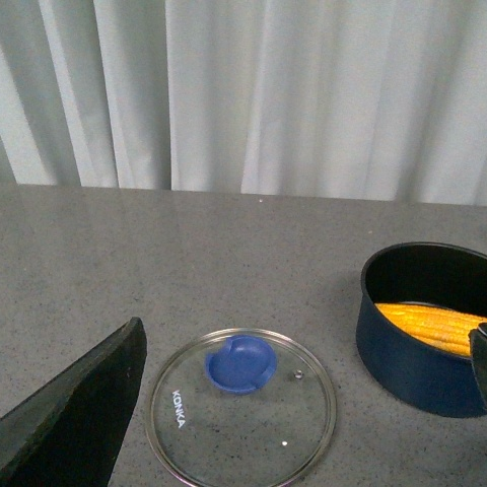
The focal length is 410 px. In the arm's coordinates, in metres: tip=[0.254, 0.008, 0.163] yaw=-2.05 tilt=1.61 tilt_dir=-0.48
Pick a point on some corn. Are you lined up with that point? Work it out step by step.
Corn: pixel (441, 326)
Spot straight below the gripper: below the picture
Gap right in the picture: about 0.160 m
Gap up in the picture: about 0.217 m
Picture right, in the arm's axes = (cos(yaw), sin(yaw)) = (cos(-2.05), sin(-2.05)) = (-0.461, -0.887)
Picture up, in the arm's axes = (-sin(yaw), cos(yaw)) = (0.887, -0.461)
Move = gap right * picture right + gap up * picture up = 0.160 * (-0.461, -0.887) + 0.217 * (0.887, -0.461) = (0.119, -0.242) m
Goal = tip + move = (0.254, 0.008) + (0.119, -0.242) = (0.373, -0.234) m
Distance to move = sqrt(0.119^2 + (-0.242)^2) = 0.270 m
Lined up (within 0.02 m)? 0.270 >= 0.02, so no
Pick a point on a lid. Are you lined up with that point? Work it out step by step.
Lid: pixel (241, 407)
Spot straight below the gripper: below the picture
Gap right in the picture: about -0.023 m
Gap up in the picture: about 0.170 m
Picture right, in the arm's axes = (cos(yaw), sin(yaw)) = (cos(-2.05), sin(-2.05)) = (-0.461, -0.887)
Picture up, in the arm's axes = (-sin(yaw), cos(yaw)) = (0.887, -0.461)
Move = gap right * picture right + gap up * picture up = -0.023 * (-0.461, -0.887) + 0.170 * (0.887, -0.461) = (0.161, -0.058) m
Goal = tip + move = (0.254, 0.008) + (0.161, -0.058) = (0.415, -0.050) m
Distance to move = sqrt(0.161^2 + (-0.058)^2) = 0.171 m
Lined up (within 0.02 m)? 0.171 >= 0.02, so no
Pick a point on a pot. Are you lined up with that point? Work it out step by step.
Pot: pixel (420, 365)
Spot straight below the gripper: below the picture
Gap right in the picture: about 0.123 m
Gap up in the picture: about 0.165 m
Picture right, in the arm's axes = (cos(yaw), sin(yaw)) = (cos(-2.05), sin(-2.05)) = (-0.461, -0.887)
Picture up, in the arm's axes = (-sin(yaw), cos(yaw)) = (0.887, -0.461)
Move = gap right * picture right + gap up * picture up = 0.123 * (-0.461, -0.887) + 0.165 * (0.887, -0.461) = (0.090, -0.185) m
Goal = tip + move = (0.254, 0.008) + (0.090, -0.185) = (0.344, -0.177) m
Distance to move = sqrt(0.090^2 + (-0.185)^2) = 0.206 m
Lined up (within 0.02 m)? 0.206 >= 0.02, so no
